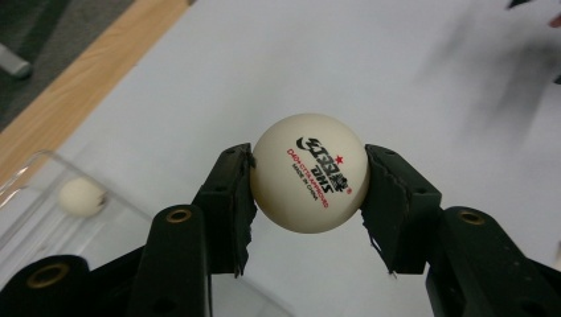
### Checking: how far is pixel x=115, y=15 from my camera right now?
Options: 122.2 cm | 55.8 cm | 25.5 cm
122.2 cm

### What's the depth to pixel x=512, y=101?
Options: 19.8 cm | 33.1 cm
33.1 cm

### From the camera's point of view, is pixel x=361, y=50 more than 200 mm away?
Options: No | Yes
Yes

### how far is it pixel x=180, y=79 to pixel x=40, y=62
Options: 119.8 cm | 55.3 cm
119.8 cm

